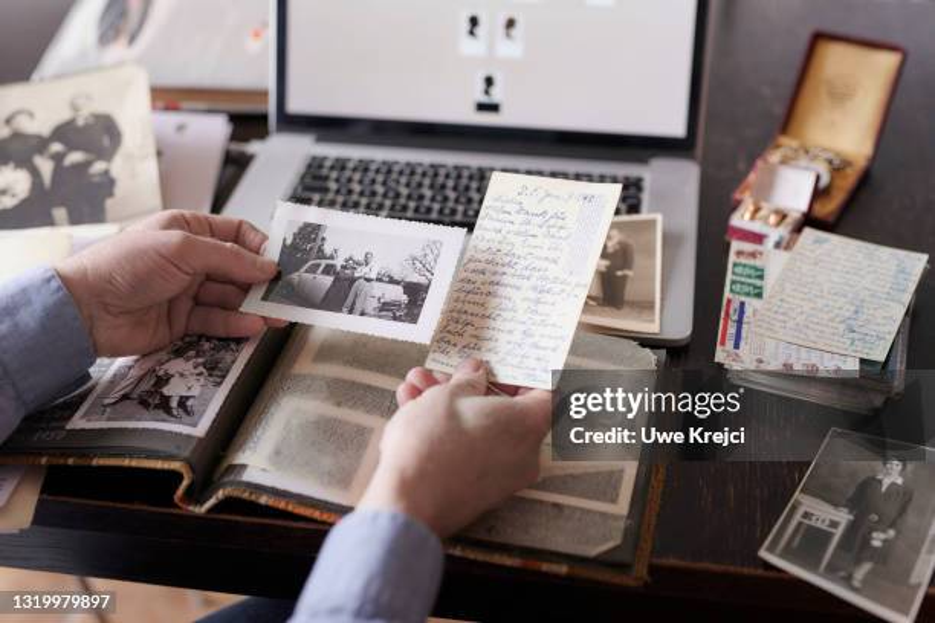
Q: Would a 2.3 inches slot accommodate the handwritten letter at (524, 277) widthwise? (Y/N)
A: N
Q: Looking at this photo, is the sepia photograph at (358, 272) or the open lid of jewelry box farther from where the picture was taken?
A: open lid of jewelry box
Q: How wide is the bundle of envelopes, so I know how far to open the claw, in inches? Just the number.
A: 4.8
